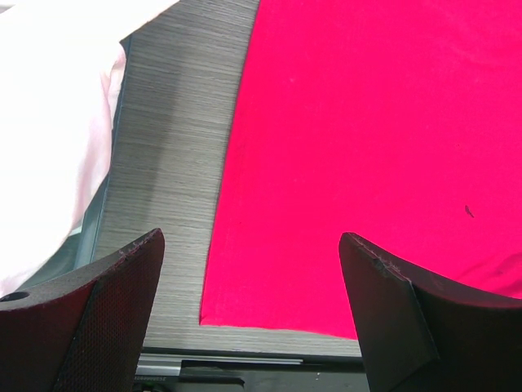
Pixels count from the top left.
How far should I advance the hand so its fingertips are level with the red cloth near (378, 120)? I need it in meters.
Roughly 0.184 m.

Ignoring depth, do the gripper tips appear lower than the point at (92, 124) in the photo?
Yes.

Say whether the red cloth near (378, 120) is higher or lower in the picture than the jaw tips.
Higher.

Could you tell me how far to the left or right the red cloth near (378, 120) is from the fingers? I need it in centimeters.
Right 12.3 cm.

